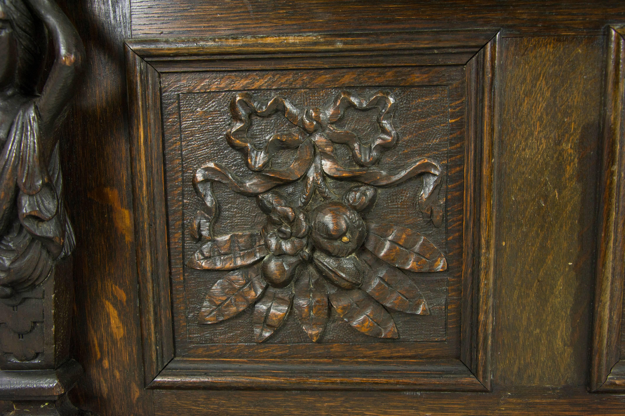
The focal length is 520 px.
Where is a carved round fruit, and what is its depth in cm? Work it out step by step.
Location: (337, 229)
Endpoints: (314, 208), (358, 248)
Span in the image = √((358 - 314)² + (248 - 208)²) = 59 px
True span ≈ 5.5 cm
Depth = focal length × true span / span in the image = 520 × 5.5 / 59 = 48.5 cm
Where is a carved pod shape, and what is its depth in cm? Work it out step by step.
Location: (340, 269)
Endpoints: (312, 257), (362, 278)
Span in the image = √((362 - 312)² + (278 - 257)²) = 54 px
True span ≈ 5.2 cm
Depth = focal length × true span / span in the image = 520 × 5.2 / 54 = 50.1 cm
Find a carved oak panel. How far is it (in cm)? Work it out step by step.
Location: (310, 215)
Endpoints: (135, 167), (487, 268)
Span in the image = √((487 - 135)² + (268 - 167)²) = 366 px
True span ≈ 35.2 cm
Depth = focal length × true span / span in the image = 520 × 35.2 / 366 = 50.0 cm
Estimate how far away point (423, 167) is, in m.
0.489
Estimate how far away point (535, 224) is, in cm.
48.9
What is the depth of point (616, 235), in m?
0.480
